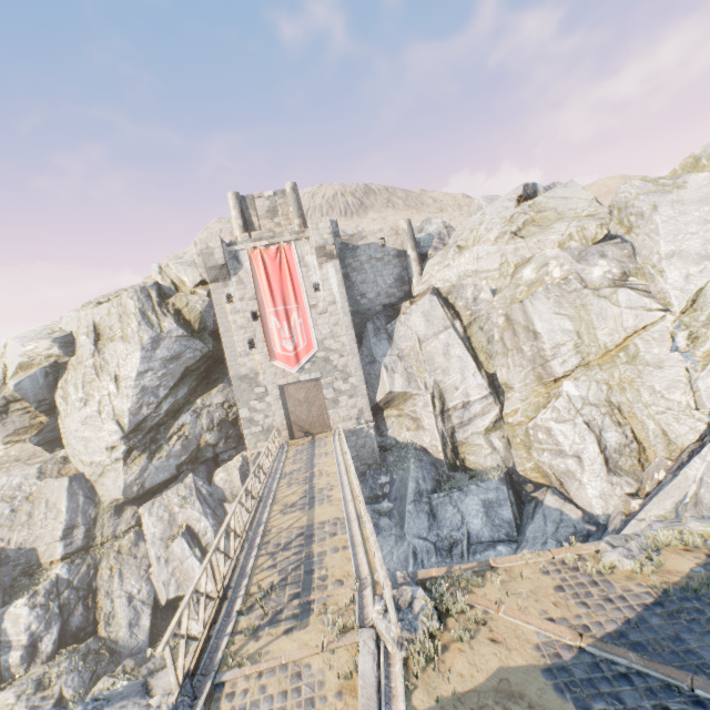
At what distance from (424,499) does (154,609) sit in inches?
687

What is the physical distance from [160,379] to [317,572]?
63.7 ft

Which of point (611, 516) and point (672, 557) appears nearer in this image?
point (672, 557)

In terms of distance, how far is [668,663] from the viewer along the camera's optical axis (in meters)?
5.63

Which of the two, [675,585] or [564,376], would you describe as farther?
[564,376]

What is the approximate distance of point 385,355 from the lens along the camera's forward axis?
26.7 meters

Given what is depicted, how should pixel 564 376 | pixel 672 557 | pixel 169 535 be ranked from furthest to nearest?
pixel 169 535, pixel 564 376, pixel 672 557

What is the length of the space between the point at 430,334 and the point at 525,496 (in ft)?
38.7

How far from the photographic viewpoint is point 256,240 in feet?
80.4

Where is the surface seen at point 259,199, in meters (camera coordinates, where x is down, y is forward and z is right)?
(-12.99, 29.59, -8.00)

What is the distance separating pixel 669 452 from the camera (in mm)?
15273

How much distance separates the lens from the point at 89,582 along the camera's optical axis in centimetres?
2109

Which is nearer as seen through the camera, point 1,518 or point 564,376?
point 564,376

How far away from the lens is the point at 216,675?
7.07m

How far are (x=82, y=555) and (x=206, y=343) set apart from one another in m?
15.0

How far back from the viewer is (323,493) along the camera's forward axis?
1480 centimetres

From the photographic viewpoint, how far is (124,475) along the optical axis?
2297cm

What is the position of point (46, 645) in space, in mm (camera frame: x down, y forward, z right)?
(15361, 18797, -16359)

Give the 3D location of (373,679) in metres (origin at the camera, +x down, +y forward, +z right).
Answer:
(5.71, 6.25, 0.32)

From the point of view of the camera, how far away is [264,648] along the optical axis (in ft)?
24.5

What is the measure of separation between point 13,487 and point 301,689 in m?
28.6

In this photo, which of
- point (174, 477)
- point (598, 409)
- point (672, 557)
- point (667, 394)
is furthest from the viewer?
point (174, 477)

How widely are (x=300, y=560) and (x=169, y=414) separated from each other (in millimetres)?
18064
